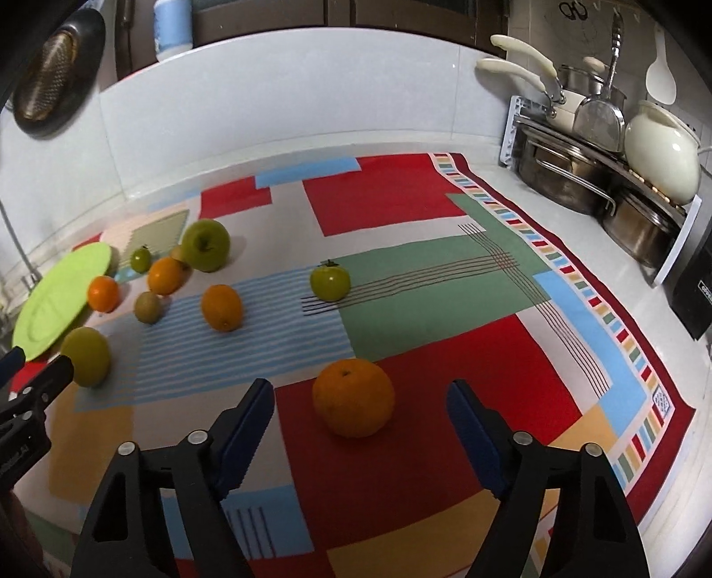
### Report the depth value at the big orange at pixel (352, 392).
That's 12.2 centimeters.

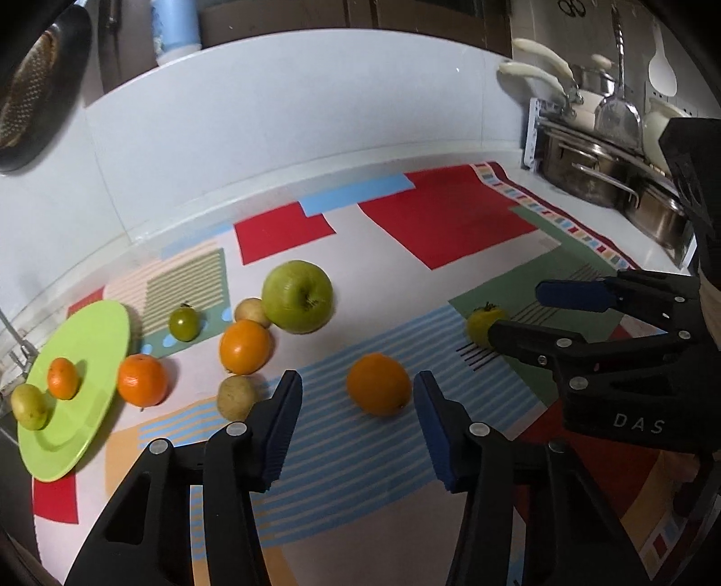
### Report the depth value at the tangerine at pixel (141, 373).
That's 13.8 centimeters.

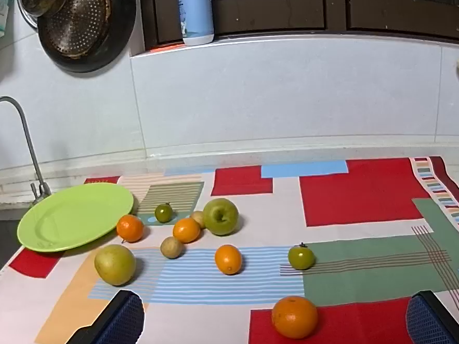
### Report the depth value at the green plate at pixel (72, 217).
That's 47.0 centimeters.

